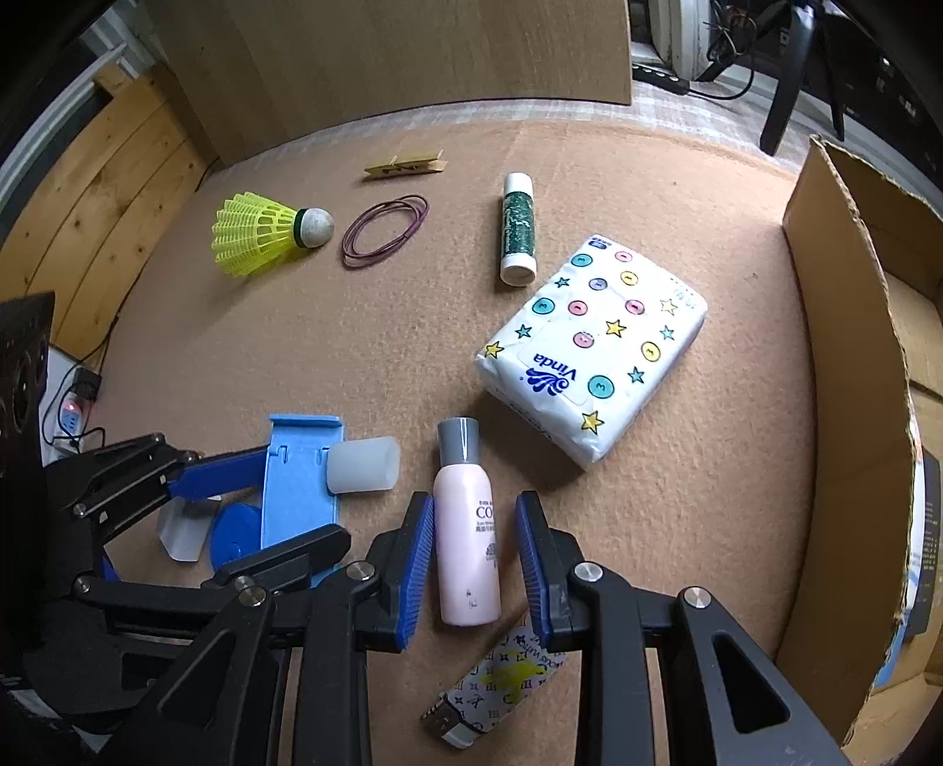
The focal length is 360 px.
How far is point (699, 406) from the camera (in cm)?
12.0
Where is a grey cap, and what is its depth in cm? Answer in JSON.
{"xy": [459, 442], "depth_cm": 12.5}
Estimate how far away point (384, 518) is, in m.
0.140
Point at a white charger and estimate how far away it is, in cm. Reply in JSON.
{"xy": [183, 530], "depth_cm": 14.8}
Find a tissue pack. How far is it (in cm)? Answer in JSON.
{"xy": [590, 354], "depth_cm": 10.9}
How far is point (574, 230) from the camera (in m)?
0.159
